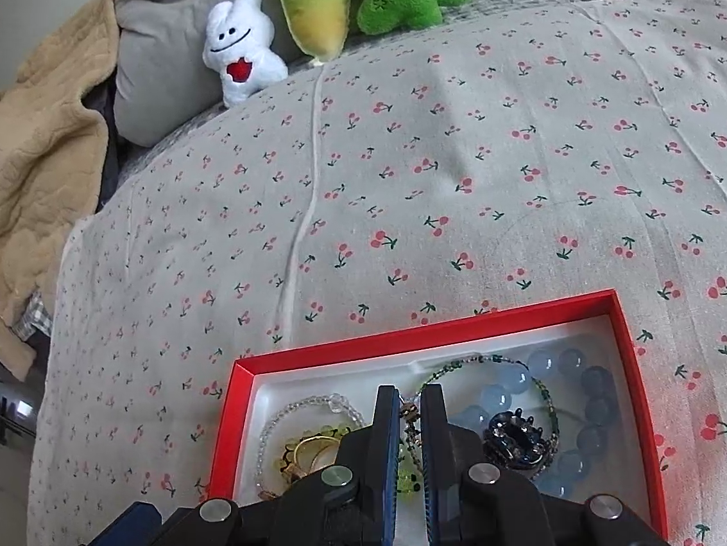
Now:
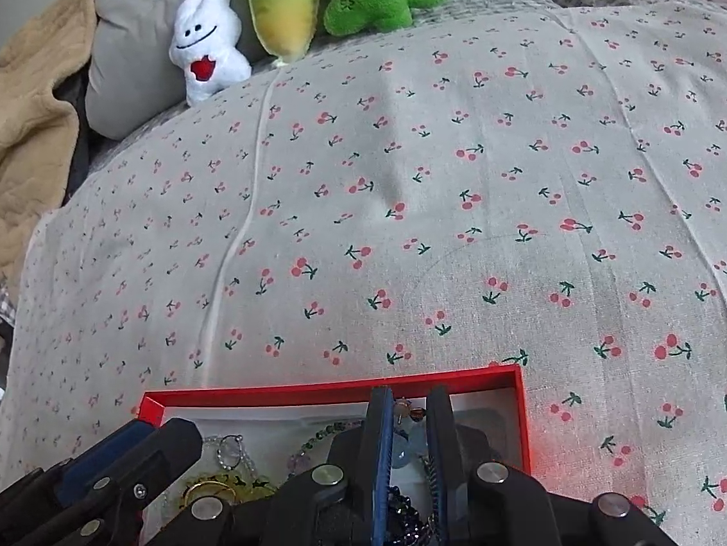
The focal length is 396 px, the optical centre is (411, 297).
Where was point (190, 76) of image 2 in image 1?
[227, 78]
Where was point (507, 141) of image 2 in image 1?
[556, 122]
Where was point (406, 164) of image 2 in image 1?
[467, 144]
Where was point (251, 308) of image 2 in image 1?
[331, 280]
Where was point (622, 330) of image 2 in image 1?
[679, 275]
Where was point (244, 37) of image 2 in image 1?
[278, 39]
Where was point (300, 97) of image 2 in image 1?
[352, 89]
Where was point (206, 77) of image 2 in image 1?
[244, 78]
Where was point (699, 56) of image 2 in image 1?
[714, 40]
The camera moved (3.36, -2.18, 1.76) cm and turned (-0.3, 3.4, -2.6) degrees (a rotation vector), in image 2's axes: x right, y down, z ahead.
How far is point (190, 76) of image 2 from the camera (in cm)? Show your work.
Same point in image 1: (227, 78)
Lens distortion: too large to triangulate
Depth by eye: about 45.4 cm
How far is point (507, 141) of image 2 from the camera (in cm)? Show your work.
Same point in image 1: (556, 122)
Lens distortion: too large to triangulate
Depth by eye: about 25.5 cm
